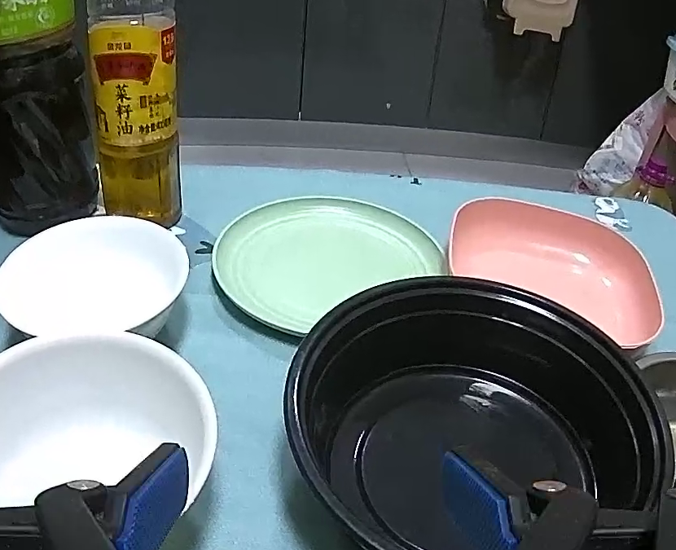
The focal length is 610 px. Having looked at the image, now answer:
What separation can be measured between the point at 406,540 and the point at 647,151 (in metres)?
1.194

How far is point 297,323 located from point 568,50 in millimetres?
1418

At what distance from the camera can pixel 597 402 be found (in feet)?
0.873

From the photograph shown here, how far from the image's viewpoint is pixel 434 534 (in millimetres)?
237

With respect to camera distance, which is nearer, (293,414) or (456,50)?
(293,414)

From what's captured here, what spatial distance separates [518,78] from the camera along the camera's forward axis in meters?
1.494

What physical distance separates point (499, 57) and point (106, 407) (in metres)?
1.453

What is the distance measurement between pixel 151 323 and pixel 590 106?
5.132 feet

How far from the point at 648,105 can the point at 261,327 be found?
1.214m

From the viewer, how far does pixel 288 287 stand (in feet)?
1.165

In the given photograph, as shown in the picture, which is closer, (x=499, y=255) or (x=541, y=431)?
(x=541, y=431)

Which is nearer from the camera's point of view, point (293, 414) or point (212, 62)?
point (293, 414)

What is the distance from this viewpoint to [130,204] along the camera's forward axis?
38.0 cm

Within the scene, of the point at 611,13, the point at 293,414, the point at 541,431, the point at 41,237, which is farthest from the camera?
the point at 611,13

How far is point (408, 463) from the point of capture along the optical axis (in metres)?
0.263

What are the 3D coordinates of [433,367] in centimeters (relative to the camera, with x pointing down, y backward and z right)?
(4.6, -30.1, 4.8)

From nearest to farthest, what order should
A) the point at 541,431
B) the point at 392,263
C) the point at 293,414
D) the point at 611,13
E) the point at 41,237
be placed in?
the point at 293,414
the point at 541,431
the point at 41,237
the point at 392,263
the point at 611,13

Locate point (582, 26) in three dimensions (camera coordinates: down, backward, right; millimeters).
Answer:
(-646, -1398, 632)

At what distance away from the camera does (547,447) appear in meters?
0.271

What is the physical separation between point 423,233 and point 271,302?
11.6cm

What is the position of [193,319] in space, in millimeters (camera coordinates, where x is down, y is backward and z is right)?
(24, -330, -80)

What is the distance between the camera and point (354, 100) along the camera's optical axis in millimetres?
1529

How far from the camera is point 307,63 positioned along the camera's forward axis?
4.798 feet
